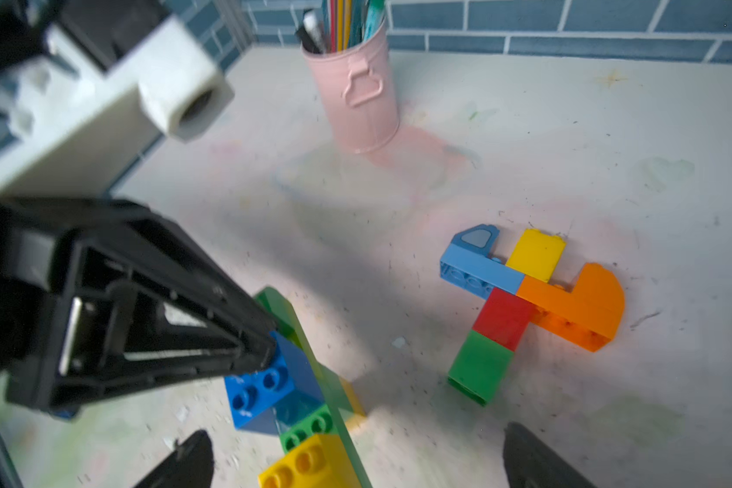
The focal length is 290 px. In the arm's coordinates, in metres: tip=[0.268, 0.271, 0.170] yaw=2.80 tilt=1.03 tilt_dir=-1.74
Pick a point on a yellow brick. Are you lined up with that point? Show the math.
Yellow brick: pixel (310, 486)
Spot straight below the gripper: (408, 452)
Offset right in the image ≈ -0.025 m
Offset up in the image ≈ -0.014 m
Image right, in the arm's axes = (cos(yaw), sin(yaw)) = (cos(2.80), sin(2.80)) = (-0.942, 0.335)
Image up, in the arm's axes = (-sin(yaw), cos(yaw)) = (-0.335, -0.942)
Move = offset right * image right + offset up * image up = -0.025 * (-0.942, 0.335) + (-0.014) * (-0.335, -0.942) = (0.028, 0.005) m
New position = tip + move = (0.268, 0.271) + (0.028, 0.005) = (0.296, 0.276) m
Length of the move = sqrt(0.028^2 + 0.005^2) = 0.028 m
Lined up (within 0.02 m)? 0.028 >= 0.02, so no
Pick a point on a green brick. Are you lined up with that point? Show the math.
Green brick: pixel (481, 363)
Spot straight below the gripper: (408, 452)
Offset right in the image ≈ 0.061 m
Offset up in the image ≈ 0.052 m
Image right, in the arm's axes = (cos(yaw), sin(yaw)) = (cos(2.80), sin(2.80)) = (-0.942, 0.335)
Image up, in the arm's axes = (-sin(yaw), cos(yaw)) = (-0.335, -0.942)
Move = offset right * image right + offset up * image up = 0.061 * (-0.942, 0.335) + 0.052 * (-0.335, -0.942) = (-0.075, -0.029) m
New position = tip + move = (0.268, 0.271) + (-0.075, -0.029) = (0.193, 0.242) m
Length of the move = sqrt((-0.075)^2 + (-0.029)^2) = 0.080 m
Lined up (within 0.02 m)? 0.080 >= 0.02, so no
